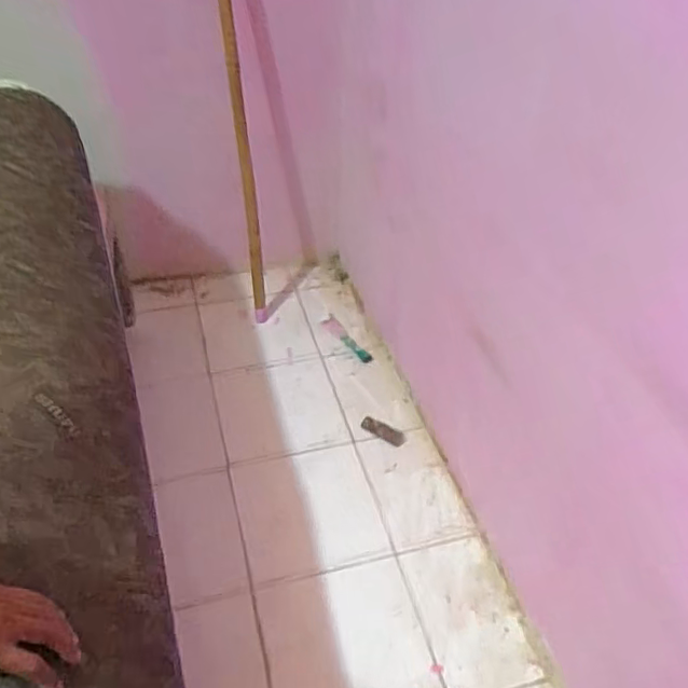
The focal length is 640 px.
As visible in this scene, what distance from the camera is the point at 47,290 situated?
3.014ft

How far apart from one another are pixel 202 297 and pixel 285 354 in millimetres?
323

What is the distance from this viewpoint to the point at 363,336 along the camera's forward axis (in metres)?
1.82

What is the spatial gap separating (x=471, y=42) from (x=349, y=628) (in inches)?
42.66

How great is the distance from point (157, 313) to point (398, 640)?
3.694ft

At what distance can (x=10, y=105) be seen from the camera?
3.947ft

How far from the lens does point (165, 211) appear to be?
2001 mm

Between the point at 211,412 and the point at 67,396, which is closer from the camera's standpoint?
the point at 67,396

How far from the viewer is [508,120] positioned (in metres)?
1.33

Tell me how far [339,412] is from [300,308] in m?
0.40

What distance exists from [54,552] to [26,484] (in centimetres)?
8.0

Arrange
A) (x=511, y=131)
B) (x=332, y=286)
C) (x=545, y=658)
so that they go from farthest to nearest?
(x=332, y=286)
(x=511, y=131)
(x=545, y=658)

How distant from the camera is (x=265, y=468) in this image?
1485 millimetres

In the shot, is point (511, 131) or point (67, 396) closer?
point (67, 396)

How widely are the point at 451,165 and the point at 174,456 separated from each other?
0.95 m

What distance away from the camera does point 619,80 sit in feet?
3.73

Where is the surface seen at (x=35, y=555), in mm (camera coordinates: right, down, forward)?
(-311, 213, 646)

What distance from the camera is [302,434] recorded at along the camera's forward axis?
5.100 ft

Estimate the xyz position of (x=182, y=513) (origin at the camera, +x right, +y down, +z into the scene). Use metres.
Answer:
(-0.354, 0.373, 1.407)

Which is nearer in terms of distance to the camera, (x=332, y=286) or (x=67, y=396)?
(x=67, y=396)

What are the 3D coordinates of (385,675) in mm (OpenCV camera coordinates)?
(74, 592, 1144)

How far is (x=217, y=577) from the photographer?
4.249 feet

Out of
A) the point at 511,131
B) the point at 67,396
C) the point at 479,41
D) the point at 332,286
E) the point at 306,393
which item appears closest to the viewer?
the point at 67,396
